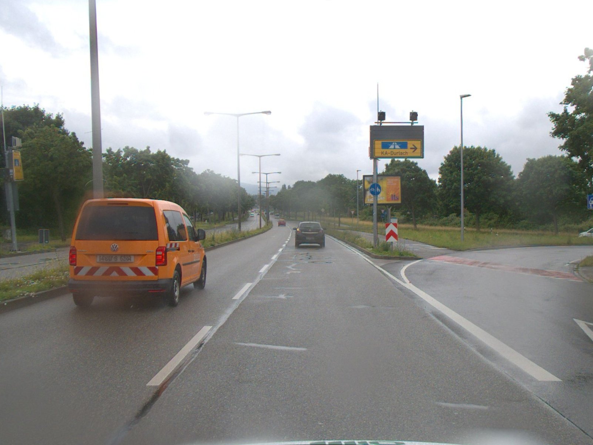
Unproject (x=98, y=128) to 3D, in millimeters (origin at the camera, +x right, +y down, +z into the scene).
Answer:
(-5319, -2417, 16375)

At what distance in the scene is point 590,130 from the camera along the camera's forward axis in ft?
90.6

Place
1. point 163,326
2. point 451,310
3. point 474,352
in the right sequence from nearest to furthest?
point 474,352 < point 163,326 < point 451,310

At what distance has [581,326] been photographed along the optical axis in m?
9.08

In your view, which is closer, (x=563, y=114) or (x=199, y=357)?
(x=199, y=357)

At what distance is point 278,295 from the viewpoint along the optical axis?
12.3 metres

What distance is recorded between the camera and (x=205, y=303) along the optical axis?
11.0 m

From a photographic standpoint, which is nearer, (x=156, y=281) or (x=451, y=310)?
(x=156, y=281)

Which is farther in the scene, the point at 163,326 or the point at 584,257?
the point at 584,257

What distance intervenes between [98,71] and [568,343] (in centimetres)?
1364

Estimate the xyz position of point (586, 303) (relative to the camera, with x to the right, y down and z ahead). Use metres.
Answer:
(5.83, 1.56, 11.76)

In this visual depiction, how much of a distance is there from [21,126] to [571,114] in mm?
48833

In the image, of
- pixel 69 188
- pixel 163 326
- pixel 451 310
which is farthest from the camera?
pixel 69 188

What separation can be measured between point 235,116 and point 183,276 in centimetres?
4136

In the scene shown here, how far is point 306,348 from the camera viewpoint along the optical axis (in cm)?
734

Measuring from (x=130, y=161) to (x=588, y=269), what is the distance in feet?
188

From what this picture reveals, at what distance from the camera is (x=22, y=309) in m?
10.2

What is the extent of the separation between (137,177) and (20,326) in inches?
2529

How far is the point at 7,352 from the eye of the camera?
7.04m

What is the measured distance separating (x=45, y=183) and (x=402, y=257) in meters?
34.2

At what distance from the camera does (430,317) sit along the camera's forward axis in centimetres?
941

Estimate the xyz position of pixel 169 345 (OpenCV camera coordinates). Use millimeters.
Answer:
(-1538, 1420, 7378)

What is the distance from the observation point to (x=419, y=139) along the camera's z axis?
93.8 feet
